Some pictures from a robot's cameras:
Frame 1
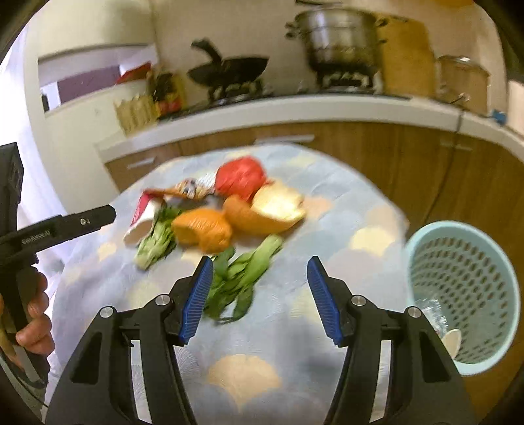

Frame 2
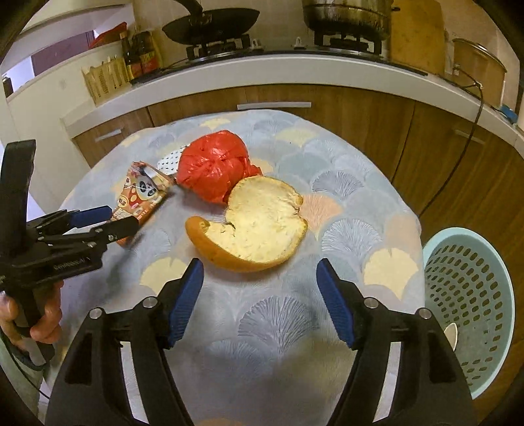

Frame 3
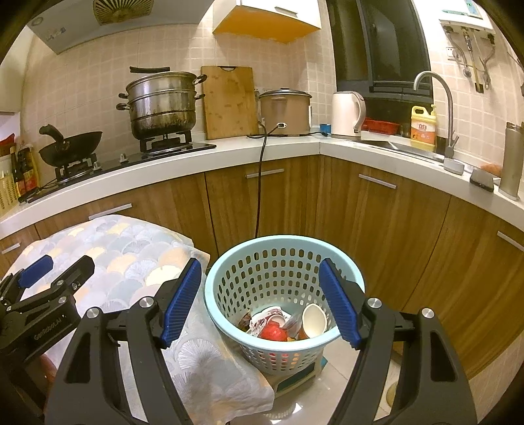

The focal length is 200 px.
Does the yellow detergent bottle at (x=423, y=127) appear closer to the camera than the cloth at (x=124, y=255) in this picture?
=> No
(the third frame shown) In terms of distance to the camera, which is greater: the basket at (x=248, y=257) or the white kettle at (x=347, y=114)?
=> My answer is the white kettle.
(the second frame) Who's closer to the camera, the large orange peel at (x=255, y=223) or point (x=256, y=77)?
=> The large orange peel at (x=255, y=223), I think.
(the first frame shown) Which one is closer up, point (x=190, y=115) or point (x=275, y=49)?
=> Point (x=190, y=115), I think.
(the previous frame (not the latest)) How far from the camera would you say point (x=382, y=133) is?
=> The depth is 349 millimetres.
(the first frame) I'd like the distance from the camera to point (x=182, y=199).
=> About 334 millimetres.
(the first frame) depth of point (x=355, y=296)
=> 74 millimetres.
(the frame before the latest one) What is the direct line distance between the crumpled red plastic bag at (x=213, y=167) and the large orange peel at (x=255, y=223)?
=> Roughly 63 millimetres.
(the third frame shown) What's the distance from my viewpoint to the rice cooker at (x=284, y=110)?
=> It's 861 millimetres away.
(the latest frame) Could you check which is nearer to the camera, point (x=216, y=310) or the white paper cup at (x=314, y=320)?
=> Point (x=216, y=310) is nearer.
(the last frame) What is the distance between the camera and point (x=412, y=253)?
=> Looks like 487 millimetres.
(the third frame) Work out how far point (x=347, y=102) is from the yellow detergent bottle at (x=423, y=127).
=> approx 410 millimetres
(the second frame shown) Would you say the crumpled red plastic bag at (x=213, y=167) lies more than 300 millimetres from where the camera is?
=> No
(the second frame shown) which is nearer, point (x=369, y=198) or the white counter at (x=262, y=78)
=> That's point (x=369, y=198).
